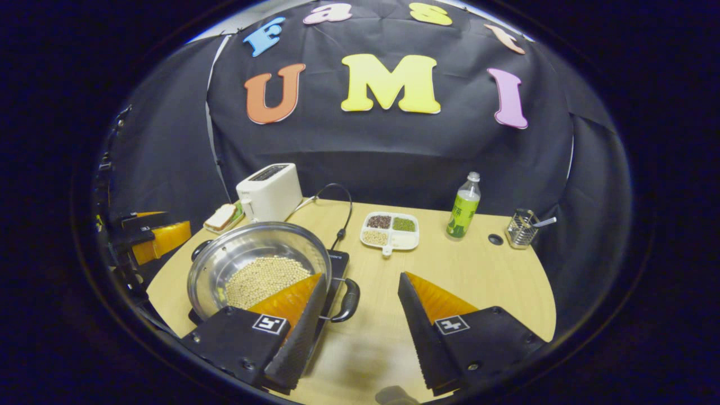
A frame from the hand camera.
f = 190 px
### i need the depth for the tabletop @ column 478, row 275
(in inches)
13.4

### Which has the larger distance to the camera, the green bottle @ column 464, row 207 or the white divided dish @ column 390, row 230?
white divided dish

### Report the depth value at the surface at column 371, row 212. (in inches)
22.3

